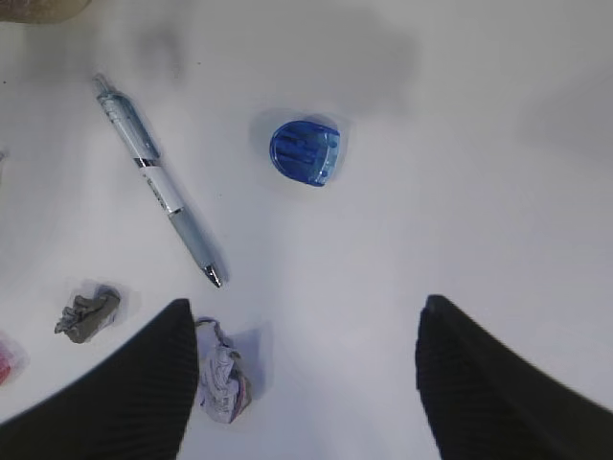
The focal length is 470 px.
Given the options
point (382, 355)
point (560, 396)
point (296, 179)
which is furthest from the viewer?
point (382, 355)

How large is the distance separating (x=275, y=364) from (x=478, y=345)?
0.24m

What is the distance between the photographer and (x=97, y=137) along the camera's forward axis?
29.9 centimetres

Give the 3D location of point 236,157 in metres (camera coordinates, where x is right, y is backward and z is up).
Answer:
(-0.046, -0.298, 0.034)

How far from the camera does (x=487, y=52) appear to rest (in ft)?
0.94

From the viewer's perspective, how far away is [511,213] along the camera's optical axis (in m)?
0.30

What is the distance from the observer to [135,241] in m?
0.31

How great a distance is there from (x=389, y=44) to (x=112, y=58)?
170 millimetres

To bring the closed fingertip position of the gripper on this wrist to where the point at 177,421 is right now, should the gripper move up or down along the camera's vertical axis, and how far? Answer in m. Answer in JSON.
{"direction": "down", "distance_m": 0.020}

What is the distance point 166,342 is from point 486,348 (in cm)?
6.3

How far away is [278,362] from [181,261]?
9.2cm

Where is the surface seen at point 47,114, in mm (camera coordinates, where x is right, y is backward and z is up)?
(-164, -298, 61)

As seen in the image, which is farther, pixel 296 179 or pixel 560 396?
pixel 296 179

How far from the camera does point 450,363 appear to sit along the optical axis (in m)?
0.10

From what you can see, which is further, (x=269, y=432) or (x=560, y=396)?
(x=269, y=432)

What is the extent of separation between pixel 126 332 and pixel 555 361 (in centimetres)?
28.0

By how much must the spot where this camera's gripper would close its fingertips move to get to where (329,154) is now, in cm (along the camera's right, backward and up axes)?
(1.4, -16.2, 6.0)

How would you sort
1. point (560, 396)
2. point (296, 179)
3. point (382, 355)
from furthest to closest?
point (382, 355)
point (296, 179)
point (560, 396)

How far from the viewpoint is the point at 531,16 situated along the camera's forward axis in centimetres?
28.2

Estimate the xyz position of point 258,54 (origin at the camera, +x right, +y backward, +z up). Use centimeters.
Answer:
(-3.1, -29.0, 9.7)

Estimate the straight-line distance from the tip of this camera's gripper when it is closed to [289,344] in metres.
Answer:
0.20

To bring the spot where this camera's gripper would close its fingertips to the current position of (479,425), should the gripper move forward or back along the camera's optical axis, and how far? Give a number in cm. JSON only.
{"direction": "back", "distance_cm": 3.8}

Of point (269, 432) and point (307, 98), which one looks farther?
point (269, 432)

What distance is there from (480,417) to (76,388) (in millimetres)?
69

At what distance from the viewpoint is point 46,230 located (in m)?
0.31

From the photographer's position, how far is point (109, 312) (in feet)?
0.98

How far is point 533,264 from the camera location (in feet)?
0.98
